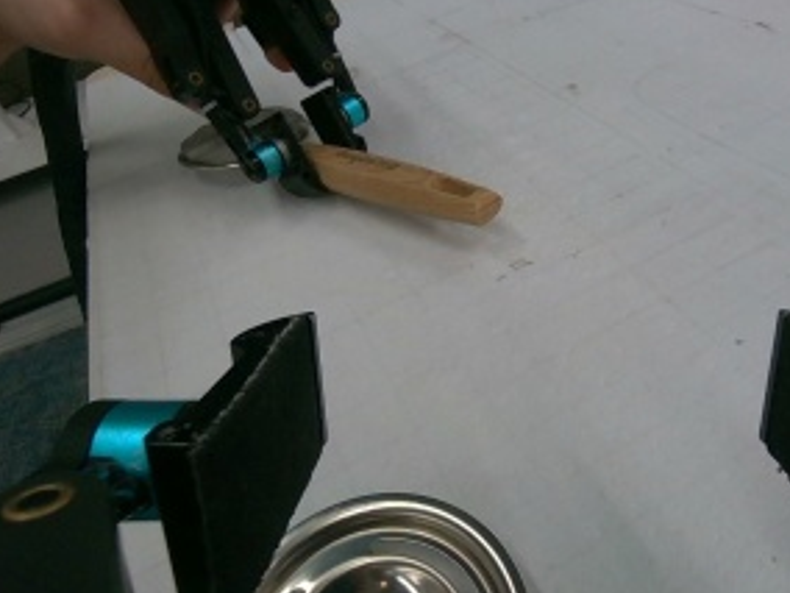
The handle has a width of 2.0 cm.
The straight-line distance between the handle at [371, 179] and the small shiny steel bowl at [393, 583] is 17.0 cm.
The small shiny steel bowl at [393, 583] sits 14.4 cm from the camera.
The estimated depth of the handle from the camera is 25.8 cm.
